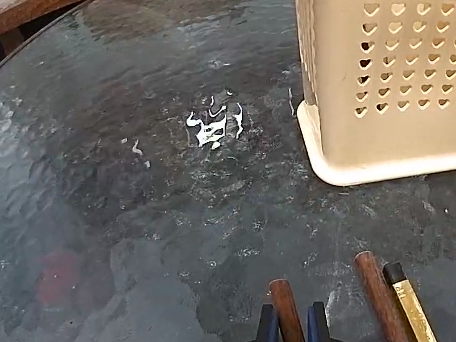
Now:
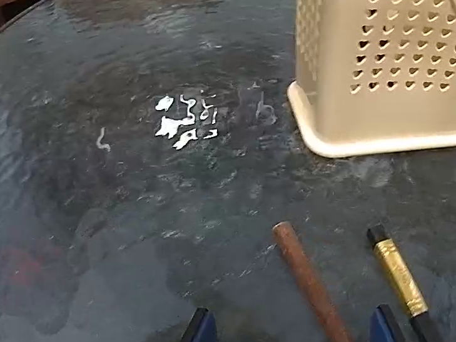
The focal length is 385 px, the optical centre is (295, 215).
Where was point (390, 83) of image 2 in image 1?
[401, 103]
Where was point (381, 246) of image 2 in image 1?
[397, 287]
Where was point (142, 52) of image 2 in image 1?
[149, 73]
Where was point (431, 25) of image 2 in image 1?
[442, 36]
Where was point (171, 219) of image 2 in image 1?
[171, 259]
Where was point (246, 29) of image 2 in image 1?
[256, 43]
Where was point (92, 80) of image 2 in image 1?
[98, 107]
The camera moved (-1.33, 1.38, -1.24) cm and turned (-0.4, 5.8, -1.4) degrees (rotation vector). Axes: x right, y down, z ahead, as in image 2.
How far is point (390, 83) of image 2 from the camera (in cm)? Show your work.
Same point in image 1: (401, 103)
Lens distortion: too large to triangulate
Estimated depth ≈ 15.7 cm
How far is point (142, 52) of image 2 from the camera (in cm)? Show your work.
Same point in image 1: (149, 73)
Lens distortion: too large to triangulate
Estimated depth ≈ 24.0 cm
